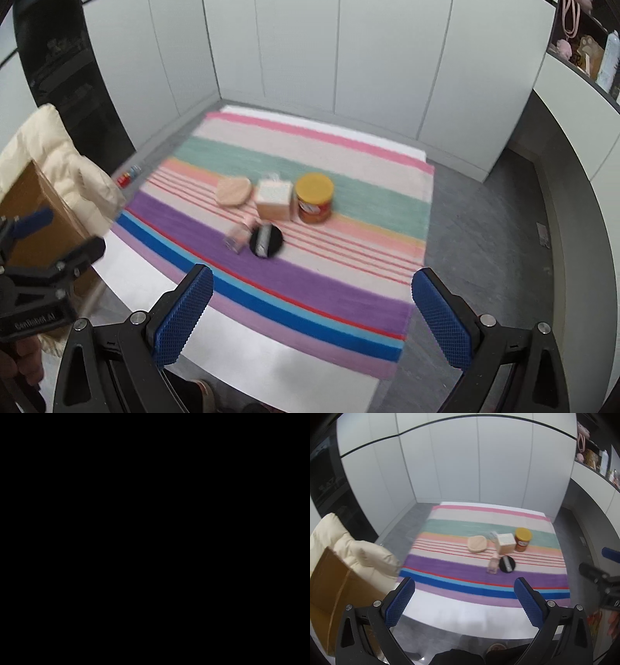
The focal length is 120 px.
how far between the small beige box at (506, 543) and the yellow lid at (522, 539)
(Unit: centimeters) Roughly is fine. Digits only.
5
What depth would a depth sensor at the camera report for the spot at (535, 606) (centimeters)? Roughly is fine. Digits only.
6
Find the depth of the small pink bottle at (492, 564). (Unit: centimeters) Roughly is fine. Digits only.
33
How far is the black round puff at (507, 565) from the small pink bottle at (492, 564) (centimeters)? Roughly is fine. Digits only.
4
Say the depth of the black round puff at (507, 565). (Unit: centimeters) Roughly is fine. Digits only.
33
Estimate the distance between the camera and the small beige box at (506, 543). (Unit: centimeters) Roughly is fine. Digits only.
33
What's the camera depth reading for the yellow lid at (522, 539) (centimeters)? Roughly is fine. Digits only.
33
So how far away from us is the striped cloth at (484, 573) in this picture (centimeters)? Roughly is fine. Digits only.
33
